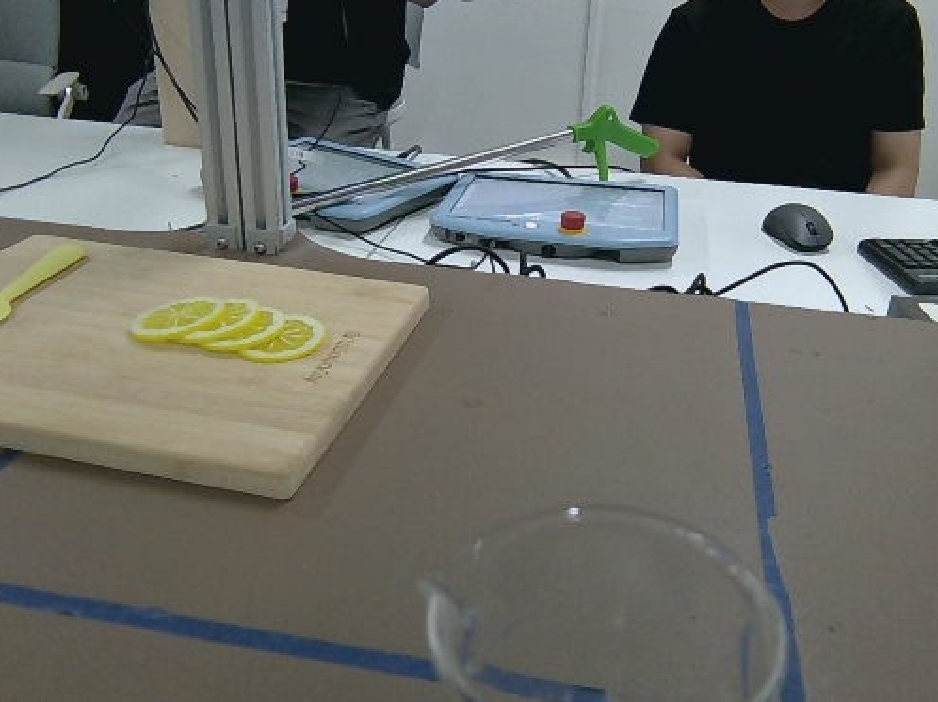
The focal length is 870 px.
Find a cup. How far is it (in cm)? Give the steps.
Pixel: (596, 622)
Edges: (426, 622), (784, 622)
Size in pixels = 784 - 426 = 358 px
Real size ~ 15.2 cm
Distance from the camera = focal length * real size / size in pixels = 870 * 15.2 / 358 = 36.9 cm
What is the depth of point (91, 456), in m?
0.45
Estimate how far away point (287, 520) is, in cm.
42.6
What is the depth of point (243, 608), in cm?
37.3
